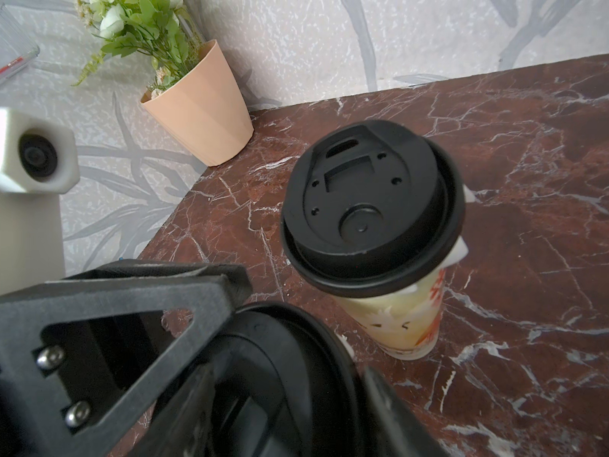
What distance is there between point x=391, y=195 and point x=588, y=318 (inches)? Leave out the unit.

8.5

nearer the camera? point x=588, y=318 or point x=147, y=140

point x=588, y=318

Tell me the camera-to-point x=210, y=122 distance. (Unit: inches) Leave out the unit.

20.5

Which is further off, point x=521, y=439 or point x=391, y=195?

point x=521, y=439

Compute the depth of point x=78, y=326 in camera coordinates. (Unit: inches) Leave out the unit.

3.6

